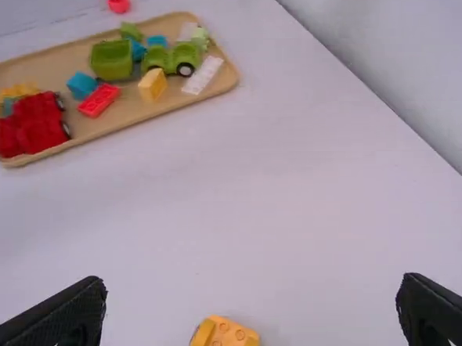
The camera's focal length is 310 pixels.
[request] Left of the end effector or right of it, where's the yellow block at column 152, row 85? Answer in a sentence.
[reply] The yellow block at column 152, row 85 lies to the gripper's left.
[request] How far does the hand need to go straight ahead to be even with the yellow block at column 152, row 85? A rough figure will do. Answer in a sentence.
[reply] The forward distance from the fingertips along the tool axis to the yellow block at column 152, row 85 is 41 cm.
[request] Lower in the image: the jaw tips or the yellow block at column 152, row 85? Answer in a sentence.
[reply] The jaw tips are lower in the image.
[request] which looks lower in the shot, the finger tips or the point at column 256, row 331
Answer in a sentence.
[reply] The point at column 256, row 331 is lower in the shot.
